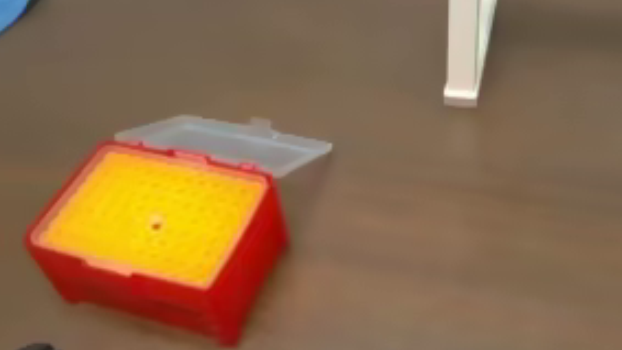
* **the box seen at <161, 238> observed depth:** 41.6 cm
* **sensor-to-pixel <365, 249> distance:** 45.8 cm
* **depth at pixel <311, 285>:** 44.8 cm
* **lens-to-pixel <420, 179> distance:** 48.9 cm
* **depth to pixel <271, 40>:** 62.1 cm
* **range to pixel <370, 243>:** 46.0 cm
